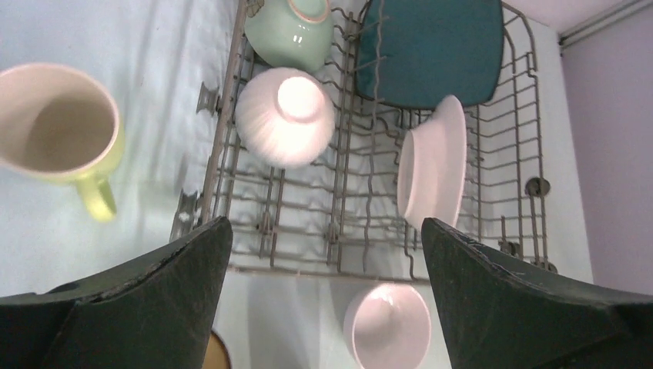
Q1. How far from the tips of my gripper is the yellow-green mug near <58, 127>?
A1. 28.2 centimeters

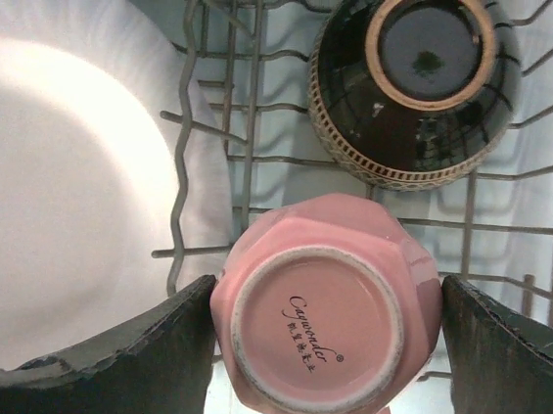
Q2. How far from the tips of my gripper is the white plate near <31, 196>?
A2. 11.8 centimeters

